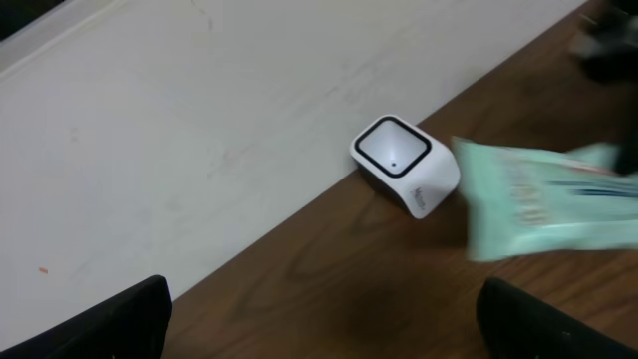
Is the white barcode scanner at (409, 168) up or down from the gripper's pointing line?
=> down
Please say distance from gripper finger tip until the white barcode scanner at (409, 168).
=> 32.4 centimetres
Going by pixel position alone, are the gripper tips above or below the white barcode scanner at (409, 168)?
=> below
